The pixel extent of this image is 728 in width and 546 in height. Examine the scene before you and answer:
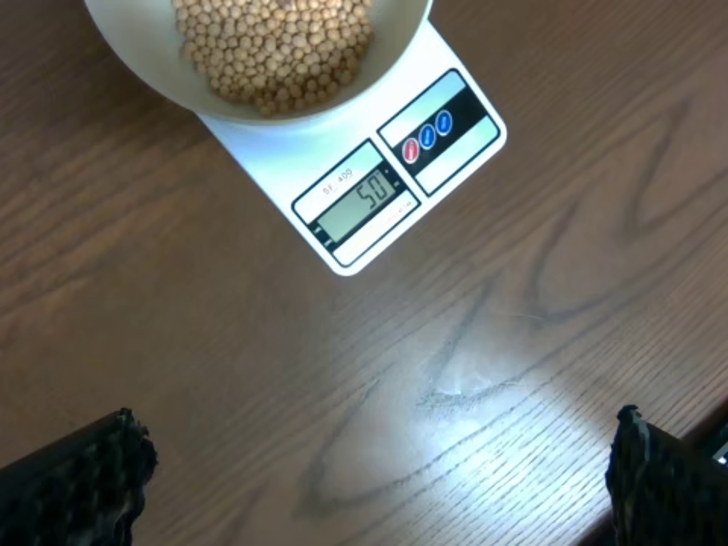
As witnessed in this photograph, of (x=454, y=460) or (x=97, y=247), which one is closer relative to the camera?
(x=97, y=247)

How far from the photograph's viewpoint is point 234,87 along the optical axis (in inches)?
11.23

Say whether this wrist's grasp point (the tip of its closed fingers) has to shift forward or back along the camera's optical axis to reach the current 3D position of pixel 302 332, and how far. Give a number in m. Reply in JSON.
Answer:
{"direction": "forward", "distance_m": 0.243}

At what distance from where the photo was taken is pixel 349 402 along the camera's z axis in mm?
342

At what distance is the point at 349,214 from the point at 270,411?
14.4 cm

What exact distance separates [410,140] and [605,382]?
226 mm

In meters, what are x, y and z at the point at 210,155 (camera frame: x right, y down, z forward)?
(-0.101, -0.078, 0.329)

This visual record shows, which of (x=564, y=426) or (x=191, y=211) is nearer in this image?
(x=191, y=211)

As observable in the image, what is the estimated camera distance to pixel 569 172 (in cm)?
34.6

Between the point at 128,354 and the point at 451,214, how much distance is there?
23.6cm

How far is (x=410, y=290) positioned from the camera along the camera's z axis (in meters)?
0.342

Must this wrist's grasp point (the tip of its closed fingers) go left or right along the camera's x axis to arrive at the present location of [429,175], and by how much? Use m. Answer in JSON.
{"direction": "right", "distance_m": 0.041}

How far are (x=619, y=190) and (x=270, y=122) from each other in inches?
10.17

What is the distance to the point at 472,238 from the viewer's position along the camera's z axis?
34.3cm

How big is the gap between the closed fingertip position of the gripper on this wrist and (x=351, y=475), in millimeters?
271

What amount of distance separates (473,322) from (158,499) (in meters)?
0.246

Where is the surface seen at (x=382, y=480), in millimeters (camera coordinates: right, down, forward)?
(14, 146, 346)

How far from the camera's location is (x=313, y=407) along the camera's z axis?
1.116ft

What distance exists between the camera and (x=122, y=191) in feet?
1.070

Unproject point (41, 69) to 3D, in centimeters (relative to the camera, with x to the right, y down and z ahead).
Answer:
(-20.5, -13.0, 32.0)

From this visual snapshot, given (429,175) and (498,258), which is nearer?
(429,175)

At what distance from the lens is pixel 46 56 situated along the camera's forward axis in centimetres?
32.0

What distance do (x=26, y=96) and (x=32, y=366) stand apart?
0.568ft

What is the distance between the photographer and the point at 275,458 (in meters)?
0.340

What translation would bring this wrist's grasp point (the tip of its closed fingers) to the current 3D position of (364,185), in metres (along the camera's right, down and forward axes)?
(-0.002, -0.090, 0.224)
